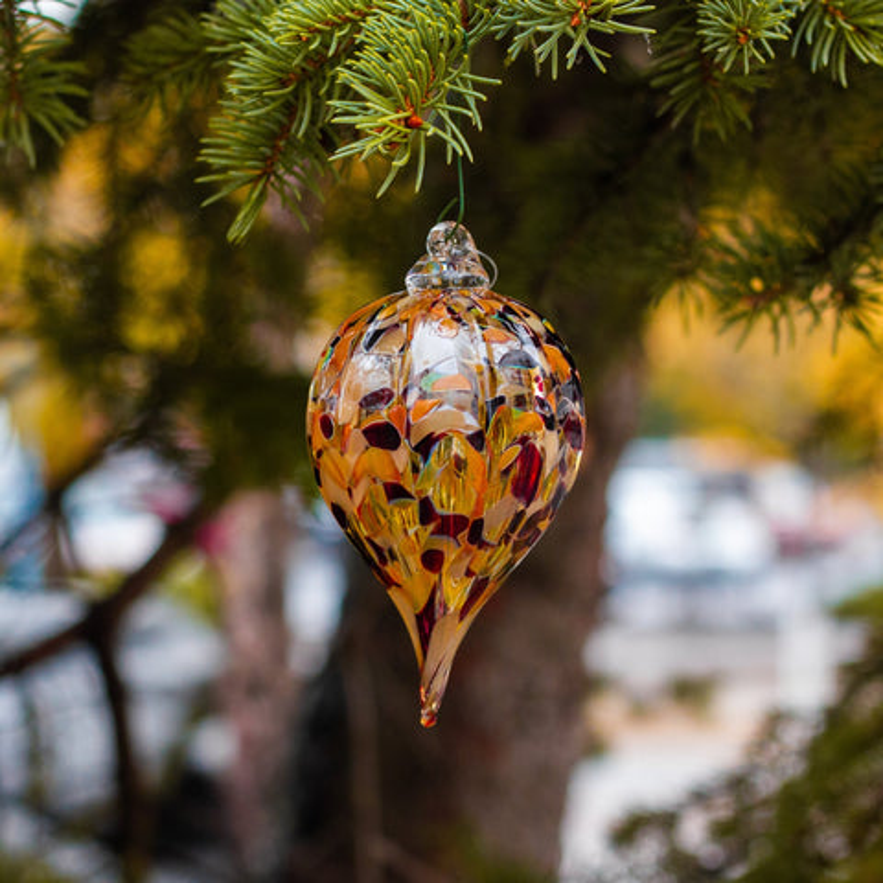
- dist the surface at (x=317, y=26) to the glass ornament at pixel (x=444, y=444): 4 inches
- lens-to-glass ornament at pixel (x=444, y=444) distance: 16 inches
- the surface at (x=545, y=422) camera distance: 16 inches
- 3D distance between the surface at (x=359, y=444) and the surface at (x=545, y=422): 2 inches
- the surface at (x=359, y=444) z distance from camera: 16 inches
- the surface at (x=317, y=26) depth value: 15 inches
